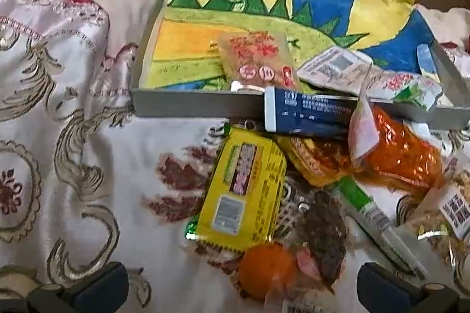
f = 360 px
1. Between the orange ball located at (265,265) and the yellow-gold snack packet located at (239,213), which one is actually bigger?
The yellow-gold snack packet.
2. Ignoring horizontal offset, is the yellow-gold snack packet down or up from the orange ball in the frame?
Up.
